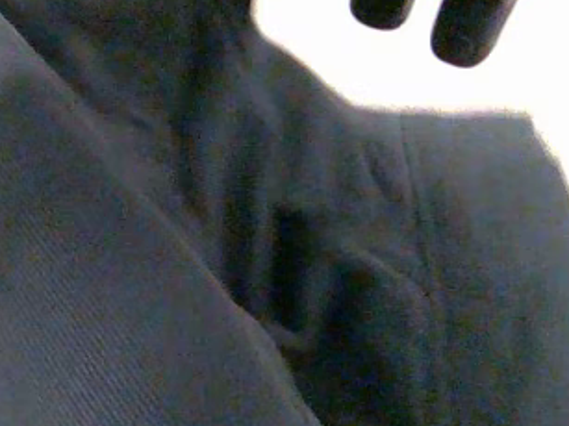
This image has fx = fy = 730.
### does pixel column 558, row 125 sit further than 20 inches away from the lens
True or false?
True

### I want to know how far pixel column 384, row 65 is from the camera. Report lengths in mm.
Approx. 753 millimeters

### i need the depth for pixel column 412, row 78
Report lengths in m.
Approx. 0.741 meters

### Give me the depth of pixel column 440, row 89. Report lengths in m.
Approx. 0.728 meters

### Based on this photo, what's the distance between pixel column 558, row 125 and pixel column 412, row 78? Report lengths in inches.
Approx. 5.5 inches

